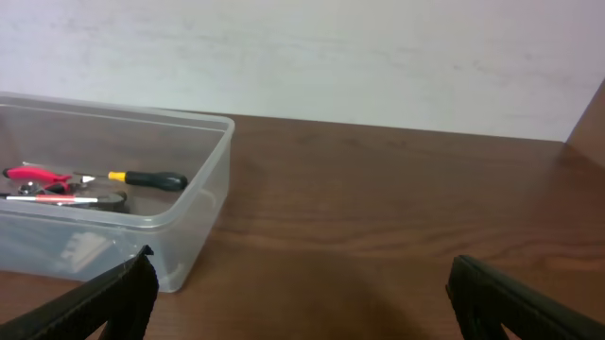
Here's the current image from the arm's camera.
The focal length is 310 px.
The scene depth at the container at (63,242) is 23 cm.
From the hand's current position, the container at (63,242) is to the left.
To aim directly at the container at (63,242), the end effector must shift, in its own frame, down.
